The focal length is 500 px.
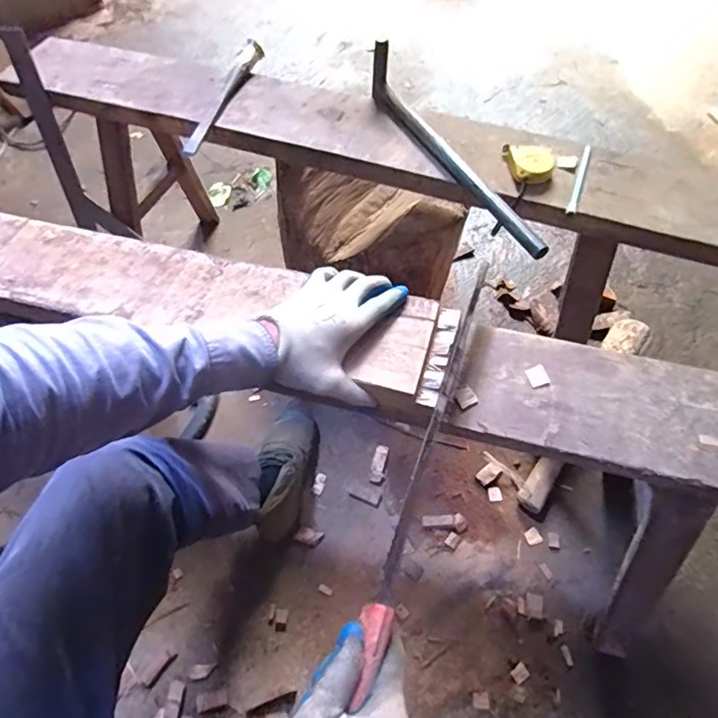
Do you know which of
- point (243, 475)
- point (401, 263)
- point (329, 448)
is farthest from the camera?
point (329, 448)

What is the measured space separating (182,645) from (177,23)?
6.419ft

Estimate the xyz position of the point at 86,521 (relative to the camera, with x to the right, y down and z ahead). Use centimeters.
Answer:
(-25.0, 15.0, 45.7)

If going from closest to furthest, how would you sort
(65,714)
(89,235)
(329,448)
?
(65,714) < (89,235) < (329,448)

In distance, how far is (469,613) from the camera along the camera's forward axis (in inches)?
32.84

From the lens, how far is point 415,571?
0.866 meters

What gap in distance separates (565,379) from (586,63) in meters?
1.564

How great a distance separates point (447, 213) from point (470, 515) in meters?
0.536

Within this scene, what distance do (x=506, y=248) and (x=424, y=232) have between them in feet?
1.782

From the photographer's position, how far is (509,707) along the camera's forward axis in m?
0.764

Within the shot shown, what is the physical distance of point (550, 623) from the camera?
814 mm

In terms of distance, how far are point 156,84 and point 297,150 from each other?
291mm

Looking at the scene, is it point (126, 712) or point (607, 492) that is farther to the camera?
point (607, 492)

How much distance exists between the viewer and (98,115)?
2.681 feet

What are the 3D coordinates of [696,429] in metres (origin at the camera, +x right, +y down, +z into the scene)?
(0.332, 0.070, 0.489)

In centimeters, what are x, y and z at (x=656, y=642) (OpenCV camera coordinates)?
(46.3, 44.2, 77.4)

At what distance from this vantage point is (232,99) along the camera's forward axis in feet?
2.573

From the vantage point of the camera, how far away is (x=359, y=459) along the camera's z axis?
970mm

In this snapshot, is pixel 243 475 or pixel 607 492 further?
pixel 607 492

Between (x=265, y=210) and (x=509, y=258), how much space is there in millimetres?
642

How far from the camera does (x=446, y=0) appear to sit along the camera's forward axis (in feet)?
6.689

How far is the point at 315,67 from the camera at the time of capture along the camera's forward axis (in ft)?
5.641

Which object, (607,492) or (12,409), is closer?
(12,409)
